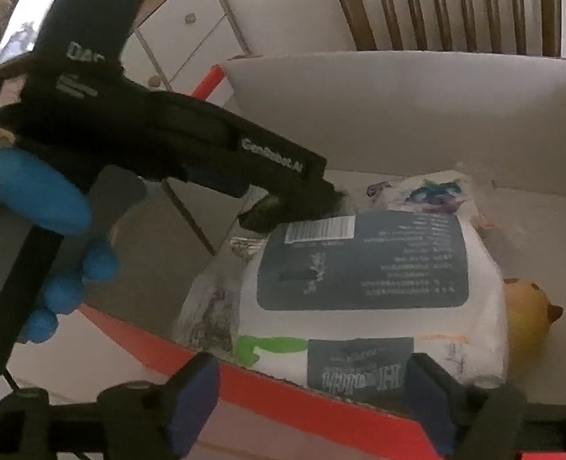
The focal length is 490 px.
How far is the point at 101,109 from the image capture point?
0.159 meters

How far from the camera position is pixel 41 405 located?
0.080m

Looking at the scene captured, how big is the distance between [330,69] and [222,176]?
157 mm

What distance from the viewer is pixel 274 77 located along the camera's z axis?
34.8 cm

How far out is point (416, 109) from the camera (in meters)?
0.311

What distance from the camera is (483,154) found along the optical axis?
12.25 inches

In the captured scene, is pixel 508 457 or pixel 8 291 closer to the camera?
pixel 508 457

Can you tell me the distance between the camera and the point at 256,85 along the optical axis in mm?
362

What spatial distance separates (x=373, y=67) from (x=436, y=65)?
4.2 cm

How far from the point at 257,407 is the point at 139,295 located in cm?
11.6

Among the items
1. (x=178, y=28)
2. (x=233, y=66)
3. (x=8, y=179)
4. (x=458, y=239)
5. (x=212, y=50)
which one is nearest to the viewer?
(x=8, y=179)

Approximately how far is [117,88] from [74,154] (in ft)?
0.105

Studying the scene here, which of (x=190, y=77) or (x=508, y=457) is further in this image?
(x=190, y=77)

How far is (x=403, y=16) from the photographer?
94.4 centimetres

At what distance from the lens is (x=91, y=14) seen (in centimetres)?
15.2

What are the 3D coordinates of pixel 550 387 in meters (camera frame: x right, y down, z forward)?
(0.143, 0.085, 0.229)

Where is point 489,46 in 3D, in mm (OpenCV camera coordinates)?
(423, -388, 916)
